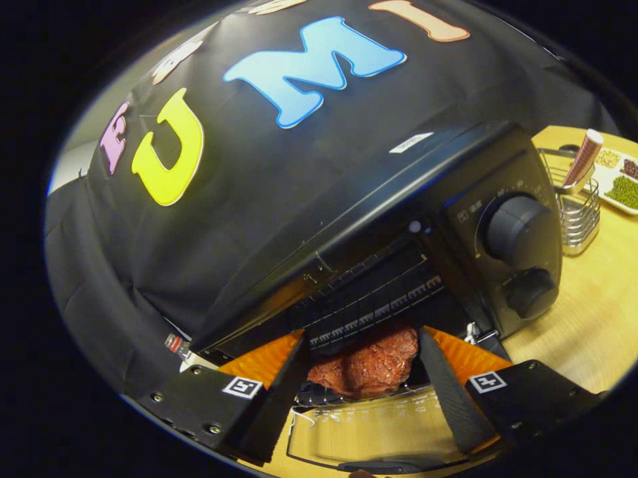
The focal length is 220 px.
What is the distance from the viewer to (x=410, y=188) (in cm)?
7.3

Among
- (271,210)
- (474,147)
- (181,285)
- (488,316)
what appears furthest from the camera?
(181,285)

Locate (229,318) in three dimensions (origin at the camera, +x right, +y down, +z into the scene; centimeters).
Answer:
(-6.2, 5.9, 12.6)

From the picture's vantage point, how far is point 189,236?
0.531 m

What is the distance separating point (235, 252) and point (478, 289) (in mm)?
540

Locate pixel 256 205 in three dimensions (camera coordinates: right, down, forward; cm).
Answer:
(-14.3, -8.5, 46.6)

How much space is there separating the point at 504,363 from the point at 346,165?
16.42 inches

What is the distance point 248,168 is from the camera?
1.412 feet

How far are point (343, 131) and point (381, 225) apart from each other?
0.373 m

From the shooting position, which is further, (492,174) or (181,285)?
(181,285)

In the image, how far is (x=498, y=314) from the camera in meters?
0.102

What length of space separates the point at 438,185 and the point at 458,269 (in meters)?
0.055

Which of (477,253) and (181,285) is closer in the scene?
(477,253)

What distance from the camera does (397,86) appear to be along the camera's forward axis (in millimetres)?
302

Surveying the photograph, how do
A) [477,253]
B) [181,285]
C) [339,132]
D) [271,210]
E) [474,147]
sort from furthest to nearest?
[181,285] > [271,210] > [339,132] > [477,253] > [474,147]

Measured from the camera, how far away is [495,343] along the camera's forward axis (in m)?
0.112

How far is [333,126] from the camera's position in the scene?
1.208 feet

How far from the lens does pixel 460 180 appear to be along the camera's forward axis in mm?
66

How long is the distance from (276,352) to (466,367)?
0.108m

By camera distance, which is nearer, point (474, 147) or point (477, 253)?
point (474, 147)

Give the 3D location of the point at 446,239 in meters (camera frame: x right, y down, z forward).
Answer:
(0.056, 0.000, 0.082)

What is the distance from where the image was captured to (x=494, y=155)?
5.7cm
